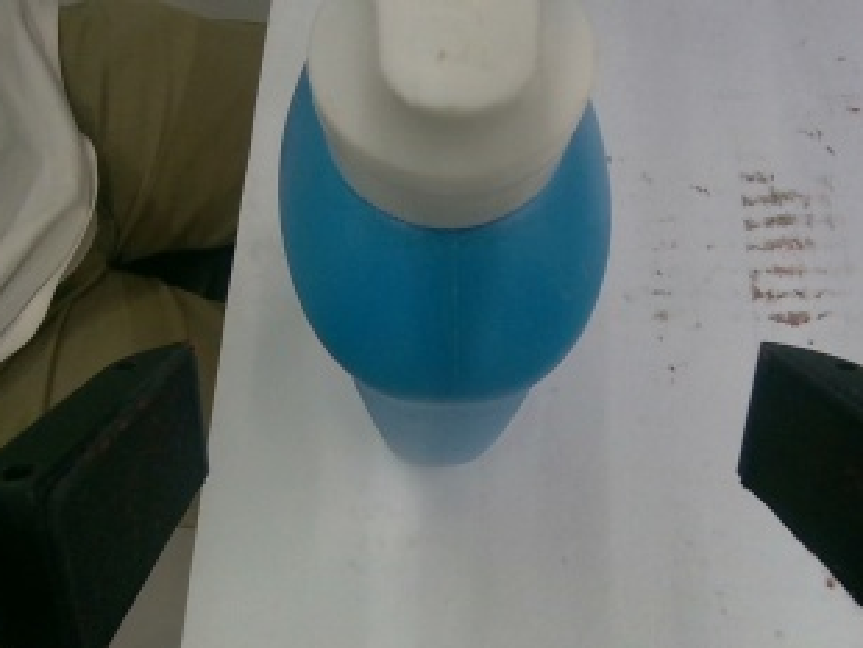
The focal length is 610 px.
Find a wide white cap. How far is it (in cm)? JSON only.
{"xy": [449, 79], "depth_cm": 5.5}
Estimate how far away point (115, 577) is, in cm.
6.9
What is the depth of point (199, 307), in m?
0.402
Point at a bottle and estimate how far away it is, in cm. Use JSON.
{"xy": [446, 196], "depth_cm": 6.7}
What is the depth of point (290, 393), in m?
0.246
